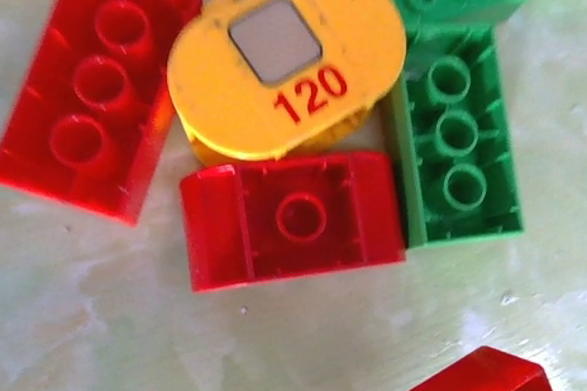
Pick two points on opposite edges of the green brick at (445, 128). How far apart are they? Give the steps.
Actual span ≈ 6.3 cm
Opposite edges: (431, 27), (462, 240)
Apparent span = √((462 − 431)² + (240 − 27)²) = 215 px
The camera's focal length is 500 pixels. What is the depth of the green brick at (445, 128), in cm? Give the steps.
Distance = focal length × actual span / apparent span = 500 × 6.3 / 215 = 14.7 cm
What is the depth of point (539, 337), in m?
0.17
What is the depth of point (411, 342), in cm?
15.9
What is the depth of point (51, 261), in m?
0.14
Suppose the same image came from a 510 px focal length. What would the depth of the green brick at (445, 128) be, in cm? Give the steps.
Distance = focal length × actual span / apparent span = 510 × 6.3 / 215 = 14.9 cm
